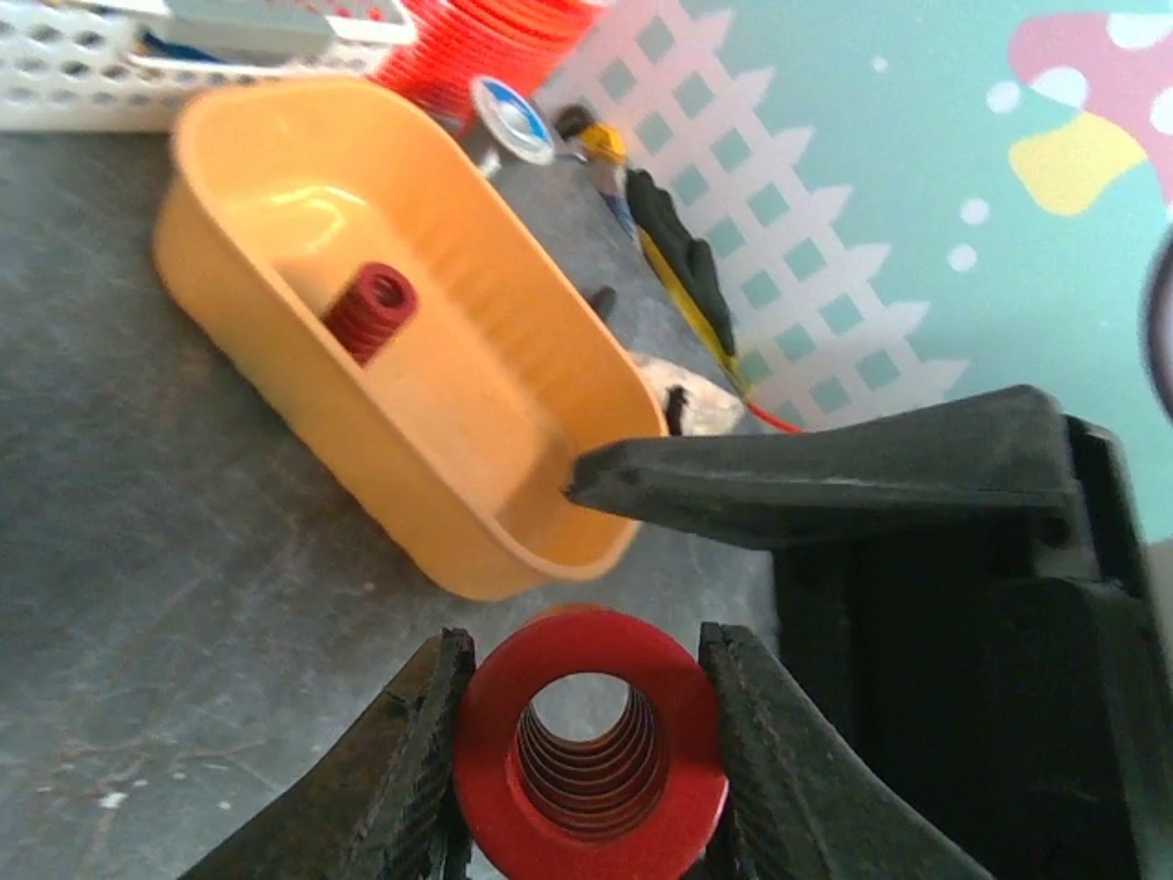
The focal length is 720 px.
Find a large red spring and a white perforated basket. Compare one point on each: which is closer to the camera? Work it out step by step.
Large red spring: pixel (616, 805), depth ~ 8.1 cm
White perforated basket: pixel (79, 72), depth ~ 25.9 cm
Comparison: 8.1 < 25.9
Closer to the camera: large red spring
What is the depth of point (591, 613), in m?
0.079
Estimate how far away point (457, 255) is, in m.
0.392
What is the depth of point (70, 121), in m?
0.275
